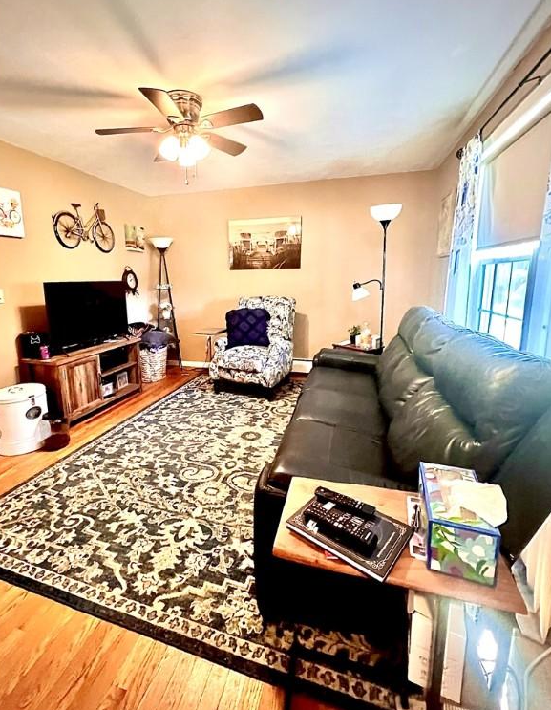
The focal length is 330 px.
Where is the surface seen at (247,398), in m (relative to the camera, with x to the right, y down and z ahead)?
(-0.30, 0.47, 3.62)

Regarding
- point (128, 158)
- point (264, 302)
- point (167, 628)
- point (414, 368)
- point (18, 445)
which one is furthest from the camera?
point (264, 302)

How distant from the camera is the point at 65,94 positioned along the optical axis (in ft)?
6.71

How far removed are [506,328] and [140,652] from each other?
244cm

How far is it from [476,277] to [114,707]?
290 cm

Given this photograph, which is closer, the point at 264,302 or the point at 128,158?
the point at 128,158

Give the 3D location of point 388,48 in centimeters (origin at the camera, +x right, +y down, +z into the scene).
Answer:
(56, -154, 167)

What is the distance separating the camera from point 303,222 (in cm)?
412

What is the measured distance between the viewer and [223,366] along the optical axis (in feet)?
12.0

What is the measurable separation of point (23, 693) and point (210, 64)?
277 cm

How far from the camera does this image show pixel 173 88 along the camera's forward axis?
2.00 metres

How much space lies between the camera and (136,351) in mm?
3849

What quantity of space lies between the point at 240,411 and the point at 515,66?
304cm

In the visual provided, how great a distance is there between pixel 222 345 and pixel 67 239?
1.88m

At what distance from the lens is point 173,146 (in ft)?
7.22

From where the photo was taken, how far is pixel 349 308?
4.18m

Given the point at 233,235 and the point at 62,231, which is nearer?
the point at 62,231

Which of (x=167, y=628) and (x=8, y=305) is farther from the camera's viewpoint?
(x=8, y=305)

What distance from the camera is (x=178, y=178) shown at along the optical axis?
3.84 m

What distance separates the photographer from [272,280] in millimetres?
4365

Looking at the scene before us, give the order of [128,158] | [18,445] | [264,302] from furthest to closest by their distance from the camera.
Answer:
[264,302] > [128,158] > [18,445]

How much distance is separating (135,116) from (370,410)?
261 centimetres

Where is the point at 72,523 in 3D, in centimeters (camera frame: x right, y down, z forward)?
(-110, 91, 179)
